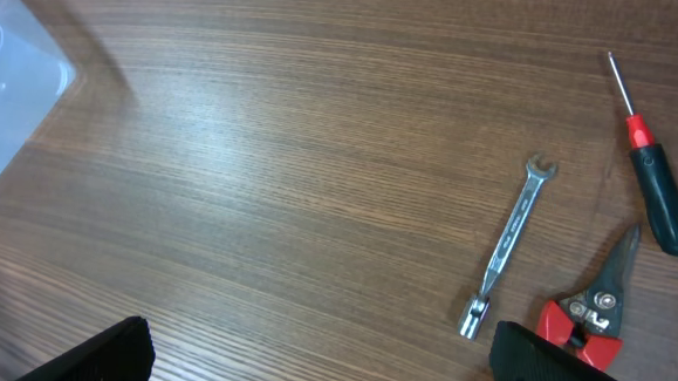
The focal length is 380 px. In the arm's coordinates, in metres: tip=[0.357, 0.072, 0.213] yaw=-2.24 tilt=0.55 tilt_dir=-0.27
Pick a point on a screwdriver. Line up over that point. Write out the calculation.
Screwdriver: at (669, 216)
Where the gripper would land: (386, 260)
Error right in the picture ≈ 0.187 m
Error up in the picture ≈ 0.036 m
Picture right, in the arm's axes = (cos(yaw), sin(yaw)) = (cos(-2.24), sin(-2.24)) = (-0.620, -0.784)
Picture up, in the arm's axes = (-sin(yaw), cos(yaw)) = (0.784, -0.620)
Move = error right * picture right + error up * picture up = 0.187 * (-0.620, -0.784) + 0.036 * (0.784, -0.620) = (-0.088, -0.169) m
Target = tip + move = (0.357, 0.072) + (-0.088, -0.169) = (0.269, -0.097) m
Distance to move = sqrt((-0.088)^2 + (-0.169)^2) = 0.191 m
Lined up before moving (within 0.02 m)? 0.191 >= 0.02, so no
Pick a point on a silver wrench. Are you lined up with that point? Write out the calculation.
Silver wrench: at (473, 314)
Where the gripper would land: (386, 260)
Error right in the picture ≈ 0.065 m
Error up in the picture ≈ -0.038 m
Picture right, in the arm's axes = (cos(yaw), sin(yaw)) = (cos(-2.24), sin(-2.24)) = (-0.620, -0.784)
Picture up, in the arm's axes = (-sin(yaw), cos(yaw)) = (0.784, -0.620)
Move = error right * picture right + error up * picture up = 0.065 * (-0.620, -0.784) + (-0.038) * (0.784, -0.620) = (-0.070, -0.027) m
Target = tip + move = (0.357, 0.072) + (-0.070, -0.027) = (0.287, 0.045) m
Distance to move = sqrt((-0.070)^2 + (-0.027)^2) = 0.075 m
Lined up (within 0.02 m)? 0.075 >= 0.02, so no
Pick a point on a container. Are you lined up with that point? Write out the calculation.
Container: at (11, 66)
Where the gripper would land: (386, 260)
Error right in the picture ≈ -0.343 m
Error up in the picture ≈ 0.175 m
Picture right, in the arm's axes = (cos(yaw), sin(yaw)) = (cos(-2.24), sin(-2.24)) = (-0.620, -0.784)
Picture up, in the arm's axes = (-sin(yaw), cos(yaw)) = (0.784, -0.620)
Move = error right * picture right + error up * picture up = -0.343 * (-0.620, -0.784) + 0.175 * (0.784, -0.620) = (0.350, 0.160) m
Target = tip + move = (0.357, 0.072) + (0.350, 0.160) = (0.707, 0.232) m
Distance to move = sqrt(0.350^2 + 0.160^2) = 0.385 m
Lined up (within 0.02 m)? 0.385 >= 0.02, so no
